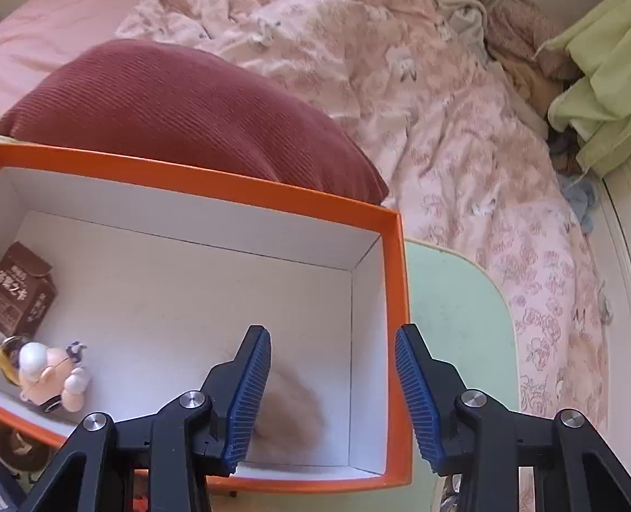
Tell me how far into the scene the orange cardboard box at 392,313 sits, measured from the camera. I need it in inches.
~6.0 in
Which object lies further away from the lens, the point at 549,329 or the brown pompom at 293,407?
The point at 549,329
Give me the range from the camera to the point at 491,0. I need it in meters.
~0.719 m
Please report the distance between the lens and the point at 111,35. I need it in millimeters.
~547 mm
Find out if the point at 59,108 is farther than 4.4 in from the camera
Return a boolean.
True
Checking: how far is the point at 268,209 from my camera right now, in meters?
~0.167 m
